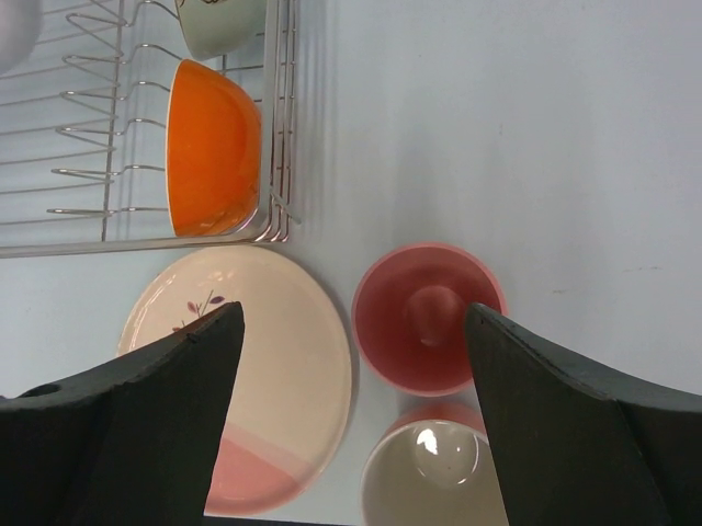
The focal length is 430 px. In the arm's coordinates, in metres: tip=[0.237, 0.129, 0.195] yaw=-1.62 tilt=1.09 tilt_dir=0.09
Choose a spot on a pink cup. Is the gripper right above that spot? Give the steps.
Pink cup: at (412, 298)
Where the gripper would land: (418, 329)
Gap right in the picture ≈ -0.003 m
Gap up in the picture ≈ 0.022 m
Picture right, in the arm's axes = (cos(yaw), sin(yaw)) = (cos(-1.62), sin(-1.62)) = (-0.049, -0.999)
Picture up, in the arm's axes = (-sin(yaw), cos(yaw)) = (0.999, -0.049)
Move = gap right × picture right + gap up × picture up = -0.003 × (-0.049, -0.999) + 0.022 × (0.999, -0.049) = (0.022, 0.002) m
Target = tip + move = (0.237, 0.129) + (0.022, 0.002) = (0.259, 0.131) m
Length of the move = √(0.022² + 0.002²) = 0.022 m
Lined up (within 0.02 m)? 0.022 ≥ 0.02, so no
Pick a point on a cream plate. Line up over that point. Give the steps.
Cream plate: at (281, 437)
Where the gripper would land: (418, 329)
Gap right in the picture ≈ -0.108 m
Gap up in the picture ≈ -0.081 m
Picture right, in the arm's axes = (cos(yaw), sin(yaw)) = (cos(-1.62), sin(-1.62)) = (-0.049, -0.999)
Picture up, in the arm's axes = (-sin(yaw), cos(yaw)) = (0.999, -0.049)
Move = gap right × picture right + gap up × picture up = -0.108 × (-0.049, -0.999) + (-0.081) × (0.999, -0.049) = (-0.076, 0.112) m
Target = tip + move = (0.237, 0.129) + (-0.076, 0.112) = (0.161, 0.241) m
Length of the move = √((-0.076)² + 0.112²) = 0.135 m
Lined up already (within 0.02 m)? 0.135 ≥ 0.02, so no
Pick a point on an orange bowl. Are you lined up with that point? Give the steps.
Orange bowl: at (213, 134)
Where the gripper would land: (418, 329)
Gap right in the picture ≈ -0.093 m
Gap up in the picture ≈ 0.104 m
Picture right, in the arm's axes = (cos(yaw), sin(yaw)) = (cos(-1.62), sin(-1.62)) = (-0.049, -0.999)
Picture up, in the arm's axes = (-sin(yaw), cos(yaw)) = (0.999, -0.049)
Move = gap right × picture right + gap up × picture up = -0.093 × (-0.049, -0.999) + 0.104 × (0.999, -0.049) = (0.108, 0.088) m
Target = tip + move = (0.237, 0.129) + (0.108, 0.088) = (0.345, 0.217) m
Length of the move = √(0.108² + 0.088²) = 0.139 m
Lined up (within 0.02 m)? 0.139 ≥ 0.02, so no
